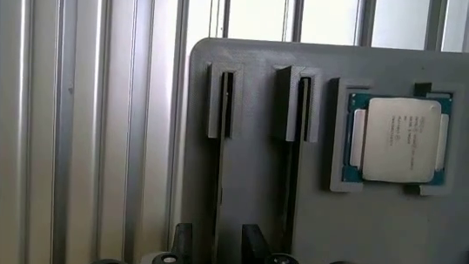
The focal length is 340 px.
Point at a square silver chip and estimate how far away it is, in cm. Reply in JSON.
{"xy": [402, 132], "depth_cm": 16.9}
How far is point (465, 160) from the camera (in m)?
0.185
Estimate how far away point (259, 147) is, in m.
0.182
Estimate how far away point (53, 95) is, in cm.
18.4
